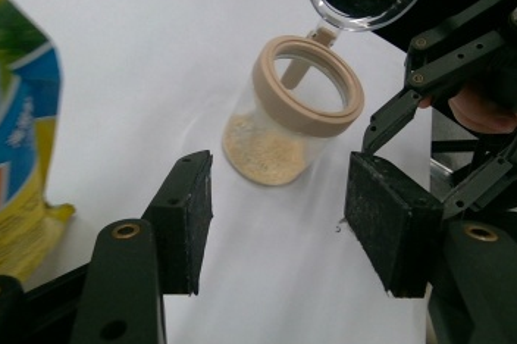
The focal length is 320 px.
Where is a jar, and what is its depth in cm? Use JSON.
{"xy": [285, 119], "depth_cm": 20.3}
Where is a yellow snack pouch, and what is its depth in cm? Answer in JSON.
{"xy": [0, 228], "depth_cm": 11.3}
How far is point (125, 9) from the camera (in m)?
0.316
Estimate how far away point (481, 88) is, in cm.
19.8
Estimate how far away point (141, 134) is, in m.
0.257
